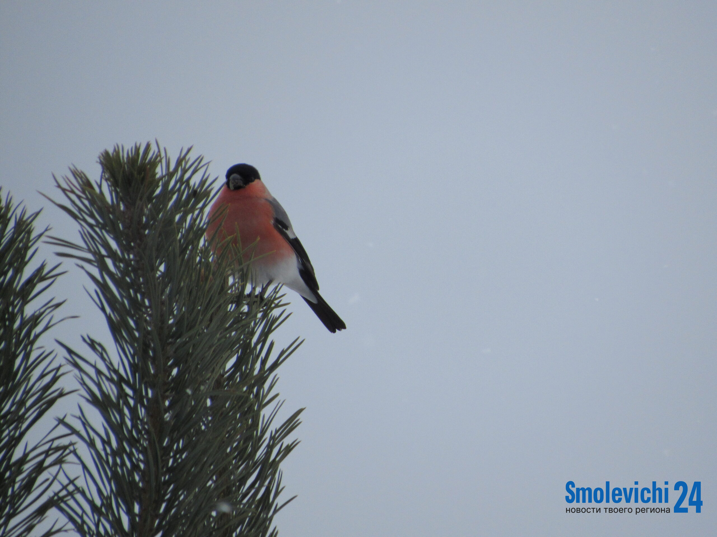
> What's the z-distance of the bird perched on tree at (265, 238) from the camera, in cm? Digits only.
52.9
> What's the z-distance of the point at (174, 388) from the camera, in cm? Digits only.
25.8
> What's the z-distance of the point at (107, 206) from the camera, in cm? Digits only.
26.2
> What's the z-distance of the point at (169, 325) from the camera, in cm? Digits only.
26.0
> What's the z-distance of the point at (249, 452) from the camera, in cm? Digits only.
27.4
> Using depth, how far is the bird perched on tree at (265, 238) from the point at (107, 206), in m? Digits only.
0.268
